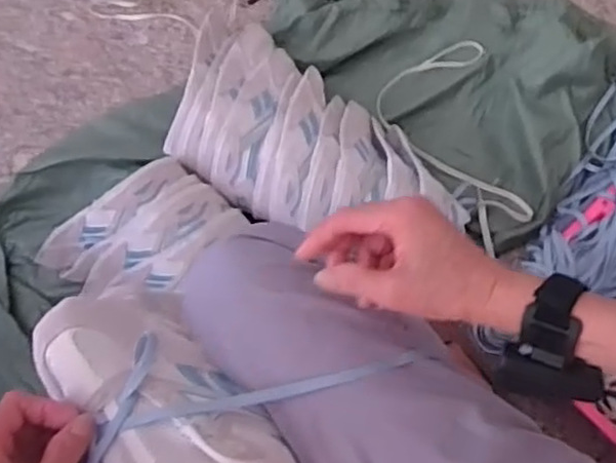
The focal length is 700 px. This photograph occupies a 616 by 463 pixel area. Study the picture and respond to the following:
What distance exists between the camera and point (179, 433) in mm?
465

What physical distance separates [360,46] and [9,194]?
0.547 m

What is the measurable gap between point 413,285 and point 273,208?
18.94 inches

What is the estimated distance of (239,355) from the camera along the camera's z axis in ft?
1.675

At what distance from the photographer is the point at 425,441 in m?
0.472

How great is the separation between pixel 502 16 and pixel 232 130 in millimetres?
461

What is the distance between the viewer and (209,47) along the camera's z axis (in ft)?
3.281

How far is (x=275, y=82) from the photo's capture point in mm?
976

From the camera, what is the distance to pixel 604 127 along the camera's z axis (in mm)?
997

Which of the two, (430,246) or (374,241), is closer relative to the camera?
(430,246)

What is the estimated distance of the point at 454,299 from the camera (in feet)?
1.474

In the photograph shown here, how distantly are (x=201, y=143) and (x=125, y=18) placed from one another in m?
0.375

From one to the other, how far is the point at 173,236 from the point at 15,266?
29.0cm

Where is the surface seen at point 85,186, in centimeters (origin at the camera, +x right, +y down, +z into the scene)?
(-32.1, -6.5, 106.5)

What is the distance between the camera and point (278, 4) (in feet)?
3.702

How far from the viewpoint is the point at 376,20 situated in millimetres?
1059

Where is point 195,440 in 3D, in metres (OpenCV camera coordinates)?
(-0.071, 0.134, 0.459)

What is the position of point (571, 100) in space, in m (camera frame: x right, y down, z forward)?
(0.375, -0.187, 0.969)

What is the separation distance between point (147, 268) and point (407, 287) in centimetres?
49.9
